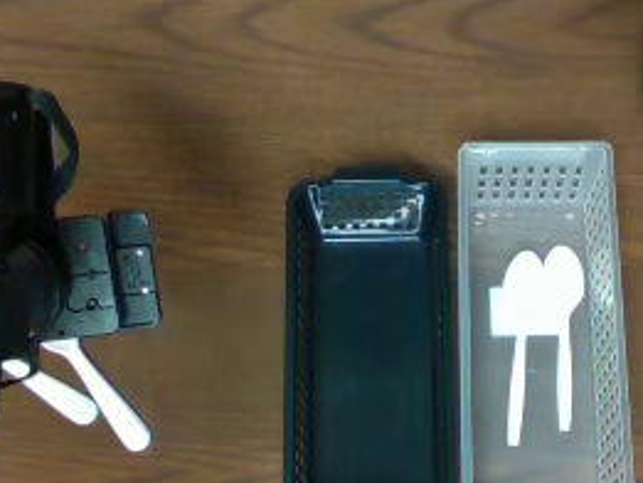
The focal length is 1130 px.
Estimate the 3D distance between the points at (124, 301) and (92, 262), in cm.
3.4
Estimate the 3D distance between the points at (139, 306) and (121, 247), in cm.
3.5
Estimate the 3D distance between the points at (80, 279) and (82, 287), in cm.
0.4
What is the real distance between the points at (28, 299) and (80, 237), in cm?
12.6
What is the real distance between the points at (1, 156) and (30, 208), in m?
0.029
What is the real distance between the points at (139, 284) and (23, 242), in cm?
8.7
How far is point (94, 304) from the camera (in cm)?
60.7
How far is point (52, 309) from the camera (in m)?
0.565
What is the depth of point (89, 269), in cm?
60.4
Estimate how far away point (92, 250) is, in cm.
60.3
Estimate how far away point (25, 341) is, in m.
0.480
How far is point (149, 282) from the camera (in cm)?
62.8
